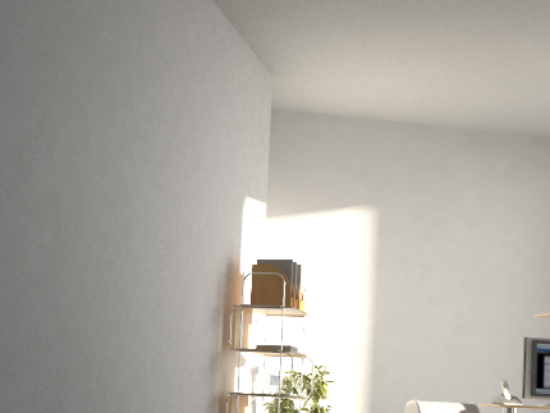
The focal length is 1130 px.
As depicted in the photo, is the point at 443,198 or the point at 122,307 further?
the point at 443,198

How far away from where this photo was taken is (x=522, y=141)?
351 inches

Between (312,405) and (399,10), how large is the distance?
3.17 meters

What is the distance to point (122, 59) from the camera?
494cm

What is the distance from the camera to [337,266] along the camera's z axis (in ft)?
27.6

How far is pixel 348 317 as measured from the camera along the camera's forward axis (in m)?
8.37

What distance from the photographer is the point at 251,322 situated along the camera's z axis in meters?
6.87

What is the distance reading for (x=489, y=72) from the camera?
735 centimetres

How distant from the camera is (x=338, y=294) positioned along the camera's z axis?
838cm

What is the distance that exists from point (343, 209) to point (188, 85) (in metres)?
2.87

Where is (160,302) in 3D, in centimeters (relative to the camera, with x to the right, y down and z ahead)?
(-55, 46, 543)

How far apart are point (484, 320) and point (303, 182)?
174cm

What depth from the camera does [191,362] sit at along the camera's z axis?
5911 mm

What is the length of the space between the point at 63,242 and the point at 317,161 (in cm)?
435

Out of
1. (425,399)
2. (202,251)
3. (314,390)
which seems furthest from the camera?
(425,399)

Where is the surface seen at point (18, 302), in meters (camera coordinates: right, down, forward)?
(-0.90, 0.34, 3.94)

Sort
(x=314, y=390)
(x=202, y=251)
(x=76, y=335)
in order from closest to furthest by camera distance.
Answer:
(x=76, y=335) → (x=202, y=251) → (x=314, y=390)

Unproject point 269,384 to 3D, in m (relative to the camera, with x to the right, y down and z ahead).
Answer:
(-0.03, 1.03, 6.54)

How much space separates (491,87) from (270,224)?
185 cm

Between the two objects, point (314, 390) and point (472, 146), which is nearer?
point (314, 390)

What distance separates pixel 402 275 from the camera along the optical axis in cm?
852

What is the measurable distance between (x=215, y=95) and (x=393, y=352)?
2.94m

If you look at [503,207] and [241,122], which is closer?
[241,122]
